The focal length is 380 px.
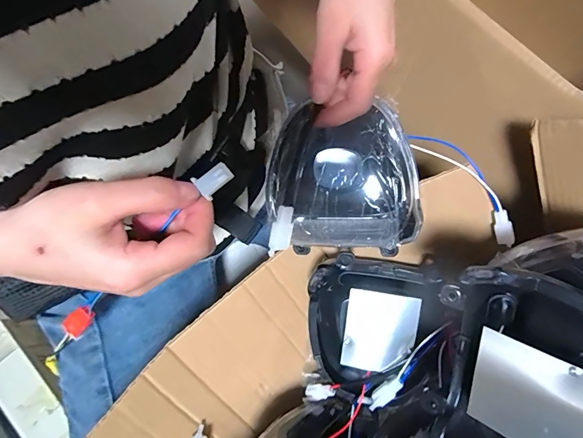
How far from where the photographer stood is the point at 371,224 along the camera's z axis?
0.30m

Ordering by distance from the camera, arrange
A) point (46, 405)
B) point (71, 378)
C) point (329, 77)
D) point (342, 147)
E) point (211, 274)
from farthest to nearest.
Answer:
point (46, 405)
point (211, 274)
point (71, 378)
point (342, 147)
point (329, 77)

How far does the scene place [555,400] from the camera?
0.20 metres

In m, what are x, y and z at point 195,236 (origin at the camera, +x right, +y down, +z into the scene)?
(-0.049, 0.008, 0.213)

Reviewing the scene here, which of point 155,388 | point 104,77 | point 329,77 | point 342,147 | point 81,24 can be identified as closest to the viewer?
point 81,24

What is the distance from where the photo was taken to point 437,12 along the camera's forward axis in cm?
35.7

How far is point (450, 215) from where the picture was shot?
1.082 feet

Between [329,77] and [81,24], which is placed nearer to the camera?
[81,24]

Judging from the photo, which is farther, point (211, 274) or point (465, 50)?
point (211, 274)

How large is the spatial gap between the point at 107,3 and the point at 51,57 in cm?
3.2

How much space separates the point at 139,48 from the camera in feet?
0.57

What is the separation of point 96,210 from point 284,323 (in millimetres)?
228

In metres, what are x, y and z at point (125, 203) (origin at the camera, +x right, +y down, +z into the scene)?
(-0.080, -0.009, 0.201)

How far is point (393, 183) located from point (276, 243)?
0.329 feet

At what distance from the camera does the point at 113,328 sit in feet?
1.30

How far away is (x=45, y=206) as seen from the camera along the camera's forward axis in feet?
0.64

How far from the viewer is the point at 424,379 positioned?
0.35 meters

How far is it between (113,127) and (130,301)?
240mm

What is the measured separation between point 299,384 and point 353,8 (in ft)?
1.12

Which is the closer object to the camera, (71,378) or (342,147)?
(342,147)

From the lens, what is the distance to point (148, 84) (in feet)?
0.65

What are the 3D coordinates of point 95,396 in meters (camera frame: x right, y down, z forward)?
(-0.167, 0.152, 0.377)

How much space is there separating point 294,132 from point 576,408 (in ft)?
0.86
